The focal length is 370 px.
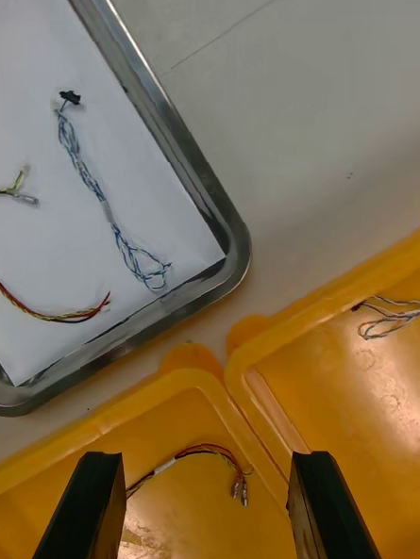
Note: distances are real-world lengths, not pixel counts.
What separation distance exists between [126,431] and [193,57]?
31.5 cm

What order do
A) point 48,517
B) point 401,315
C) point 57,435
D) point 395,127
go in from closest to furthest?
point 57,435, point 395,127, point 401,315, point 48,517

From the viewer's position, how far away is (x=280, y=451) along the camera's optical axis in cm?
27.2

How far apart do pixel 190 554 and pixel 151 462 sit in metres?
0.112

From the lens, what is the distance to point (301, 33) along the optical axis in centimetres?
27.5

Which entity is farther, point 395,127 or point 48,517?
point 48,517

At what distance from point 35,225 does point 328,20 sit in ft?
0.891

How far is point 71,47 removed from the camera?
0.270 m

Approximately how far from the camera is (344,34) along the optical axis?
10.87 inches

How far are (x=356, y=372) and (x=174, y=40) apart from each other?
0.308 meters

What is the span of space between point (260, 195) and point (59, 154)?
0.158 m

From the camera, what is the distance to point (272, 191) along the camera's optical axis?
0.980 ft

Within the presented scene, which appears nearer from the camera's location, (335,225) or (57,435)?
(57,435)

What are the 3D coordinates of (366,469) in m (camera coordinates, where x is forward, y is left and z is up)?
(0.351, -0.149, -0.182)

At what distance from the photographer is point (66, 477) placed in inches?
13.48

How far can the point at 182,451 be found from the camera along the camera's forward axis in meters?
0.339

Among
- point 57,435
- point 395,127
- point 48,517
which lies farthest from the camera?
point 48,517

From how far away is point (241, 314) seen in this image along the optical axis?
31.8 cm

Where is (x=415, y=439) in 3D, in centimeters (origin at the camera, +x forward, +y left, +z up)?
(34.5, -19.3, -15.0)

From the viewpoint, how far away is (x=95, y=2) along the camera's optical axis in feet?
0.874

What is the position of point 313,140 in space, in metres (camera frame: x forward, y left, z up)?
(0.291, -0.081, 0.109)

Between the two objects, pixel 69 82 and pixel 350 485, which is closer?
pixel 69 82

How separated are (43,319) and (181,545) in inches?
10.21
